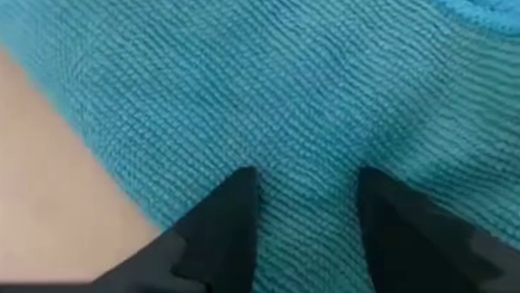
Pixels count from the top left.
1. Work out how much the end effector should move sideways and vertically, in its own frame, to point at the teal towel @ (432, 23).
right: 29mm, then up: 39mm
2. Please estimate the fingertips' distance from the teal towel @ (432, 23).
roughly 51mm
